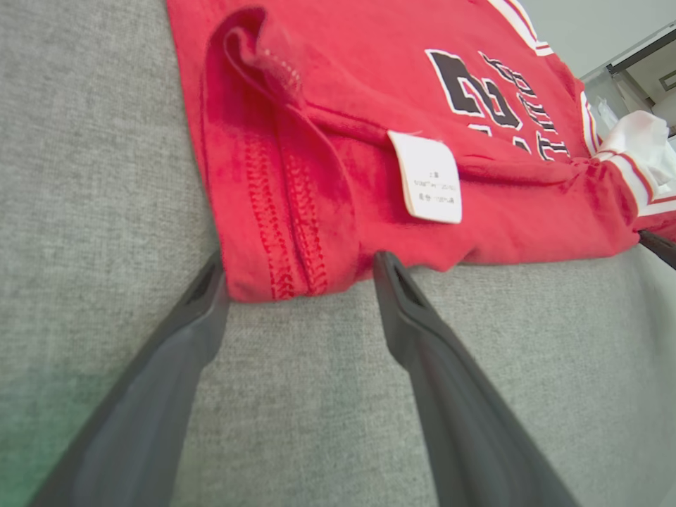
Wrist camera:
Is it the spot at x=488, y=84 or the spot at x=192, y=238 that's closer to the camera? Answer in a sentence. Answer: Of the spot at x=488, y=84 and the spot at x=192, y=238, the lower depth value goes to the spot at x=192, y=238.
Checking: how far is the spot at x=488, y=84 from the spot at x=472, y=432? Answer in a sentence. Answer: The actual distance between the spot at x=488, y=84 and the spot at x=472, y=432 is close to 228 millimetres.
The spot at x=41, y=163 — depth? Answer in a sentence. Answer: Along the camera's viewing axis, the spot at x=41, y=163 is 70 millimetres out.
